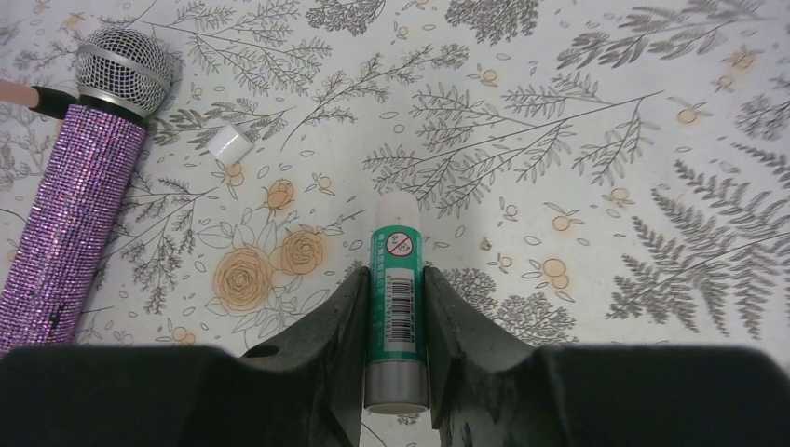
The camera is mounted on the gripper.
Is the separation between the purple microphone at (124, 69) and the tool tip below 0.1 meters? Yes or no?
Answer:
no
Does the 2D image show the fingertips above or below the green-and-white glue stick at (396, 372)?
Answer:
In the 2D image, the fingertips are above the green-and-white glue stick at (396, 372).
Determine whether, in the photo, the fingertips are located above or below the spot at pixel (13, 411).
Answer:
In the photo, the fingertips are above the spot at pixel (13, 411).
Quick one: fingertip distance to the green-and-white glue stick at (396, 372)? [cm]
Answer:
About 4.3 centimeters from the green-and-white glue stick at (396, 372).
